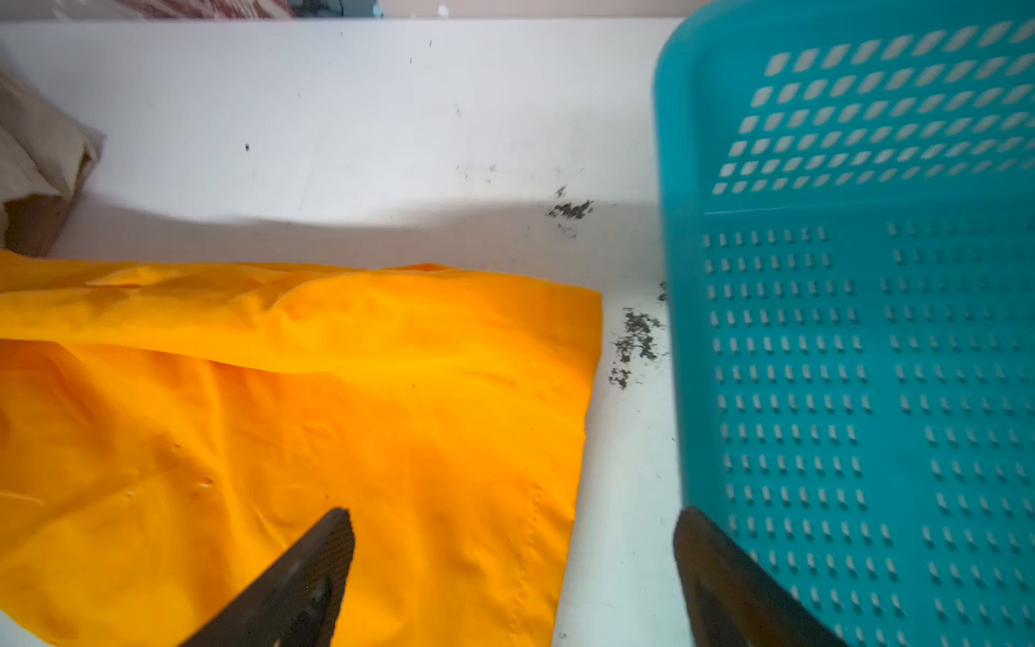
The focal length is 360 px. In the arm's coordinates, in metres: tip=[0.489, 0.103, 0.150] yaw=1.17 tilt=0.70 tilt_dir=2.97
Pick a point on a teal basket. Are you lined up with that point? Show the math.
Teal basket: pixel (840, 140)
Going straight down, the gripper lands at: (551, 457)
Offset right in the picture ≈ 0.147 m
Offset up in the picture ≈ 0.145 m
Picture right, in the arm's axes = (cos(yaw), sin(yaw)) = (cos(1.17), sin(1.17)) = (0.390, 0.921)
Picture up, in the arm's axes = (-sin(yaw), cos(yaw)) = (-0.921, 0.390)
Move = offset right * picture right + offset up * picture up = 0.147 * (0.390, 0.921) + 0.145 * (-0.921, 0.390) = (-0.076, 0.192) m
Goal = tip + move = (0.489, 0.103) + (-0.076, 0.192) = (0.413, 0.295) m
Distance to move = sqrt((-0.076)^2 + 0.192^2) = 0.206 m
Lined up (within 0.02 m)? 0.206 >= 0.02, so no
